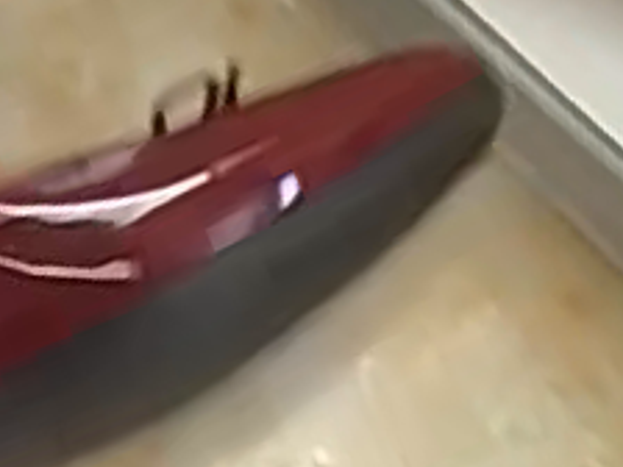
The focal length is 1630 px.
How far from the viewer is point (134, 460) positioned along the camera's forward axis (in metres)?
0.433

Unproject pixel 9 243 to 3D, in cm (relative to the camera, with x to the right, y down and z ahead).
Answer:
(-6.2, 0.2, 33.3)

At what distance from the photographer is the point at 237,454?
43.6 centimetres

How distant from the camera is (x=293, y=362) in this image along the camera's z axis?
1.450ft

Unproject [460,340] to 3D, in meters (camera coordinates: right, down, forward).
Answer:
(0.040, 0.029, 0.456)

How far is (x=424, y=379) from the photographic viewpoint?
451 mm

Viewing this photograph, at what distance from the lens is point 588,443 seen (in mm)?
457

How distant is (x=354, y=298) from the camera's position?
450mm

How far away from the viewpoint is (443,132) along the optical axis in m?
0.348

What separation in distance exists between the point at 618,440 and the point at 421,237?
7.6 centimetres

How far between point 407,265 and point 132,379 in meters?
0.128

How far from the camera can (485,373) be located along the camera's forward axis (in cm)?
45.6

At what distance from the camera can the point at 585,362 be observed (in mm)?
464

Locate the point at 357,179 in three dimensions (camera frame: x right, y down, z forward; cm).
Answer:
(0.9, -1.1, 33.7)
